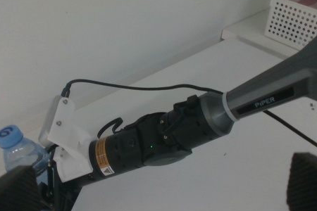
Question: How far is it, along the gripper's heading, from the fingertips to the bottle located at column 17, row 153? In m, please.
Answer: ~0.259 m

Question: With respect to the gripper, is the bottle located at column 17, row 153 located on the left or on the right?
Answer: left

